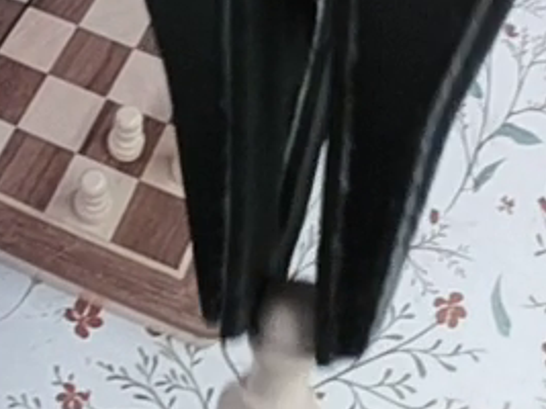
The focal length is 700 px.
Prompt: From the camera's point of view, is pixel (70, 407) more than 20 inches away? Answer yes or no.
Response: No.

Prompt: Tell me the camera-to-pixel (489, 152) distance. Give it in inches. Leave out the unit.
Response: 14.5

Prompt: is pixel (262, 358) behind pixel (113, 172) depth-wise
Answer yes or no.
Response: No.

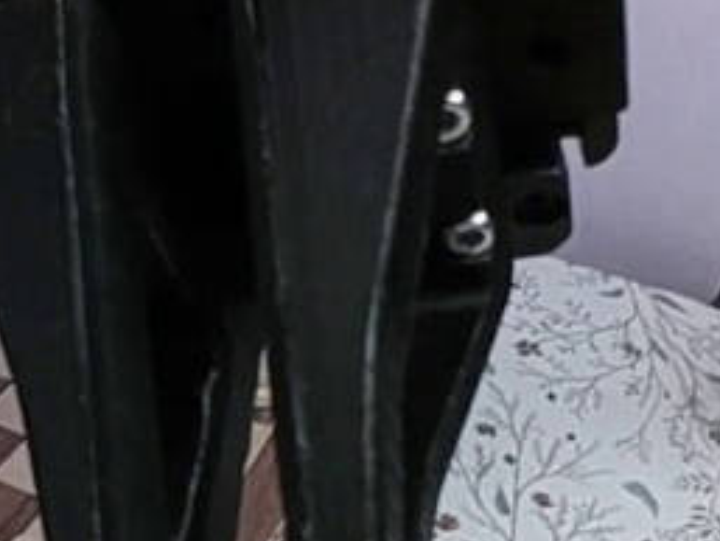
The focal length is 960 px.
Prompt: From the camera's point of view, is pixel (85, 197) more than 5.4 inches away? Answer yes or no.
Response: No.

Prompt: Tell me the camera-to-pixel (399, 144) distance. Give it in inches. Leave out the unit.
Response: 3.4

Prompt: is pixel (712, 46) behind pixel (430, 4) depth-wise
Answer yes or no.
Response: Yes.

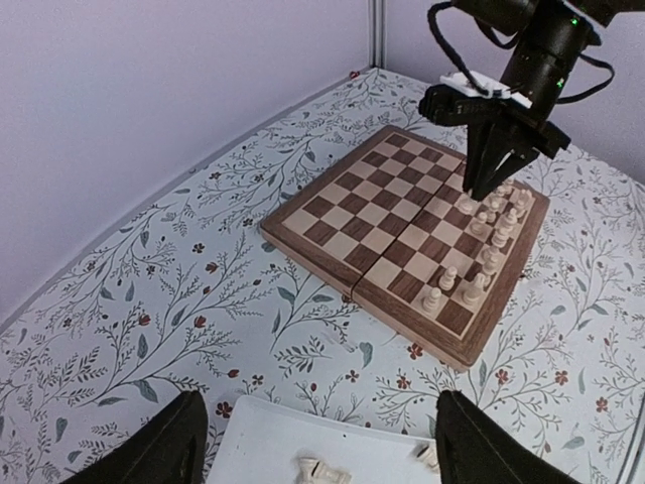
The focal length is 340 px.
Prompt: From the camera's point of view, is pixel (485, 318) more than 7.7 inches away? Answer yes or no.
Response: Yes.

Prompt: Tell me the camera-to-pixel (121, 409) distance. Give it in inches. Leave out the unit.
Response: 11.5

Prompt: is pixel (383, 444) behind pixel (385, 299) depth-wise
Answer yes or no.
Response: No.

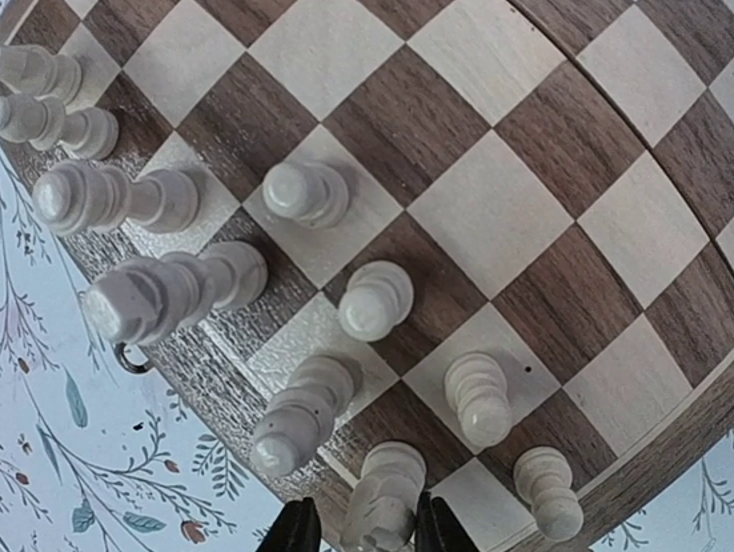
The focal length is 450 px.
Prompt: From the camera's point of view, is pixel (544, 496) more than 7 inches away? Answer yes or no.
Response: No.

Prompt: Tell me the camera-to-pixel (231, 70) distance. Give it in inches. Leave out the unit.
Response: 4.4

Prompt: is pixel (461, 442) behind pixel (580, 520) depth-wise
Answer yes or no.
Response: Yes.

